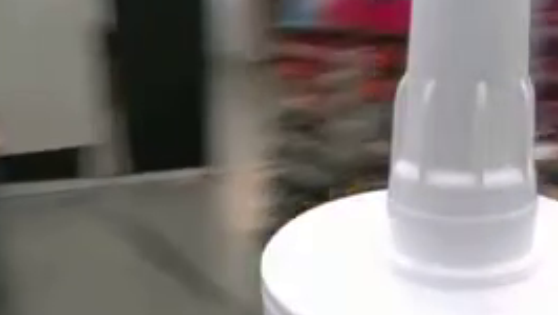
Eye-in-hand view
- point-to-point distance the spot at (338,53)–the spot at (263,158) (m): 0.90
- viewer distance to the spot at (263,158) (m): 3.70
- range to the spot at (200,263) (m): 3.77
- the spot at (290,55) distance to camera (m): 3.43
